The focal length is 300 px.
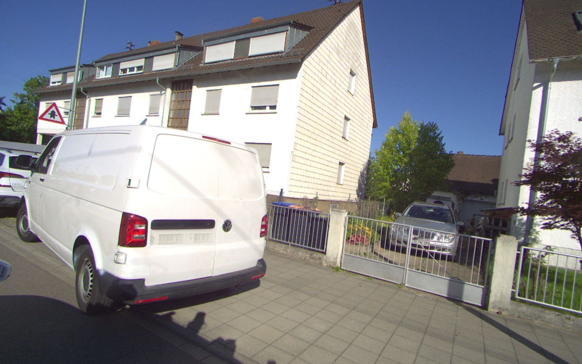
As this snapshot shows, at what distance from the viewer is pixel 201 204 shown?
299 centimetres

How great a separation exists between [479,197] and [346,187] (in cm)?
1070

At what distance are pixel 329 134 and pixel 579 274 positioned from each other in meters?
11.5

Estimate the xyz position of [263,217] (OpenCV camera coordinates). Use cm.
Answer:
(-36, 32, 373)

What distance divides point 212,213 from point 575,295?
21.8 feet

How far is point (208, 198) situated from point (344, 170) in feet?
54.3

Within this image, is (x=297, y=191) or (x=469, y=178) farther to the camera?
(x=469, y=178)

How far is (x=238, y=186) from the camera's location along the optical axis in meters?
3.40

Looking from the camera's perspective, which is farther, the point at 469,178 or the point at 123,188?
the point at 469,178

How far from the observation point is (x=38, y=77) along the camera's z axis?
39095mm

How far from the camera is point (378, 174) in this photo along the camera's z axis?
19698mm

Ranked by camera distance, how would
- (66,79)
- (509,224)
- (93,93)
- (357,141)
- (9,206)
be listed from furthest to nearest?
(66,79) → (93,93) → (357,141) → (509,224) → (9,206)

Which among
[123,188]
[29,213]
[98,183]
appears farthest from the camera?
[29,213]

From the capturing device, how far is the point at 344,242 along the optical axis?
6.01m

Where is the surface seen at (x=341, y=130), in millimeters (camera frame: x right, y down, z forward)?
(2936, -3421, 17888)

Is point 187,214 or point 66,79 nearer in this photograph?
point 187,214

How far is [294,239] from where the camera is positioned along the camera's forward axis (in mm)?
6602

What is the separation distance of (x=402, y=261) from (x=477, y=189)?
59.8ft

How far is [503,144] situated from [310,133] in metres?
11.0

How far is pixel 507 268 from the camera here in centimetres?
452

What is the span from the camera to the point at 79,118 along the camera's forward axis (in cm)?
2420

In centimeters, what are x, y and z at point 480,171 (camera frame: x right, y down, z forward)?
(1468, -142, 2336)

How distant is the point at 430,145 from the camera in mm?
17417
